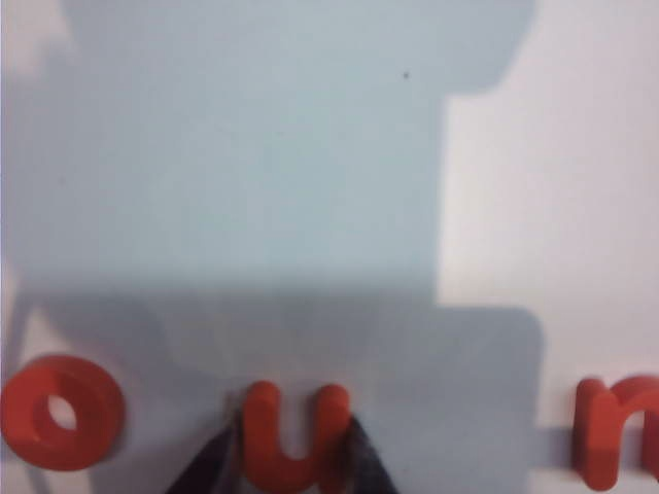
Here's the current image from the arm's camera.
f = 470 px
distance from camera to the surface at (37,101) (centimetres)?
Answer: It's roughly 8.4cm from the lens.
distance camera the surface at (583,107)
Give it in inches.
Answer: 3.3in from the camera.
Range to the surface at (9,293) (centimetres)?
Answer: That's 9.2cm.
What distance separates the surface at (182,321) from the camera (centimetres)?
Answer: That's 9.4cm.
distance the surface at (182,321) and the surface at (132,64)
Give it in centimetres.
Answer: 4.8cm or so.
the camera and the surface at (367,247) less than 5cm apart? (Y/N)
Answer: N.
